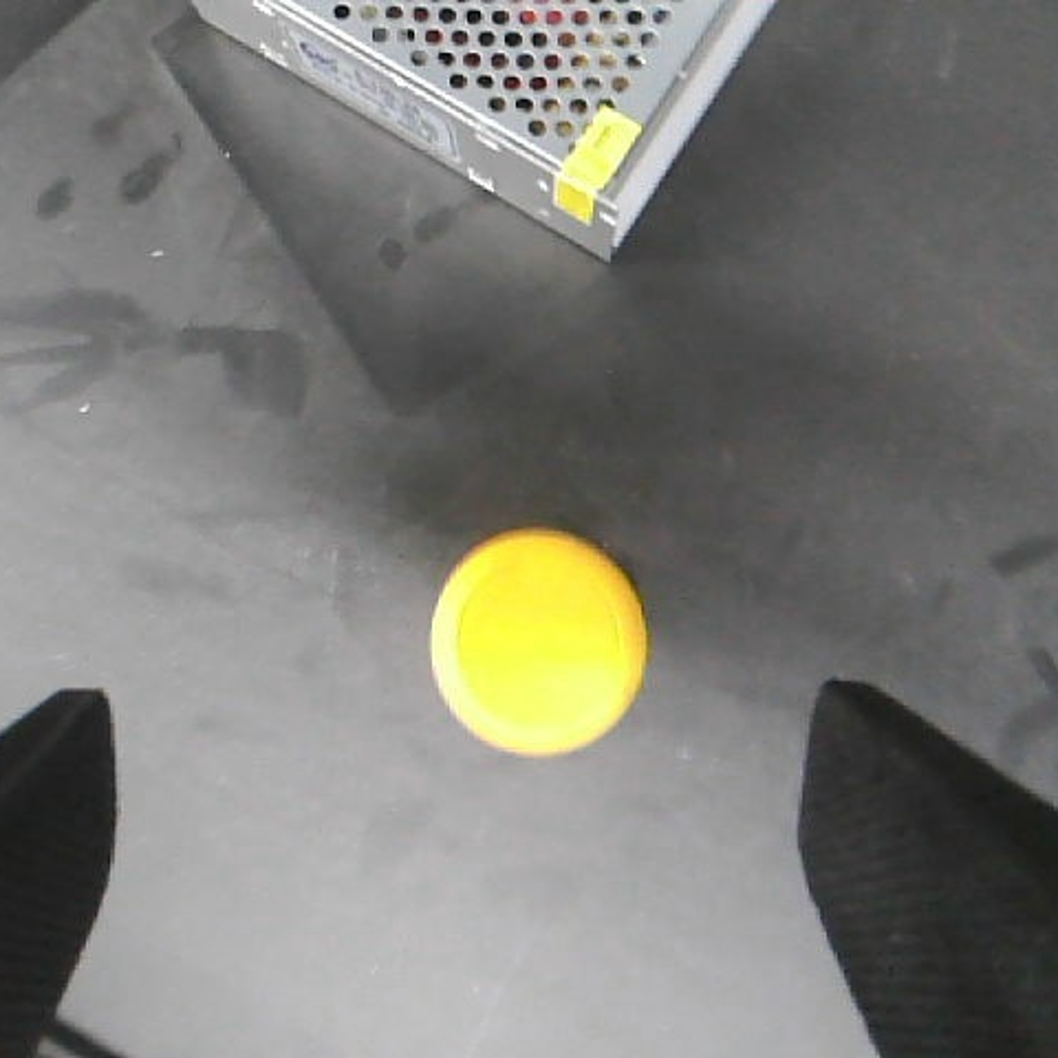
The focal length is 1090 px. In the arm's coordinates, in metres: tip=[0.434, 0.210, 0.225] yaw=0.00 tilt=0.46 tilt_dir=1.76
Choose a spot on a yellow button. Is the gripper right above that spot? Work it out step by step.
Yellow button: pixel (538, 618)
Spot straight below the gripper: (493, 693)
Gap right in the image ~ 0.008 m
Gap up in the image ~ 0.014 m
Image right, in the arm's axes = (cos(yaw), sin(yaw)) = (cos(0.00), sin(0.00)) = (1.000, 0.000)
Image up, in the arm's axes = (-sin(yaw), cos(yaw)) = (0.000, 1.000)
Move = gap right * image right + gap up * image up = 0.008 * (1.000, 0.000) + 0.014 * (0.000, 1.000) = (0.008, 0.014) m
Goal = tip + move = (0.434, 0.210) + (0.008, 0.014) = (0.442, 0.224) m
Length of the move = sqrt(0.008**2 + 0.014**2) = 0.016 m
Lined up (within 0.02 m)? 0.016 < 0.02, so yes
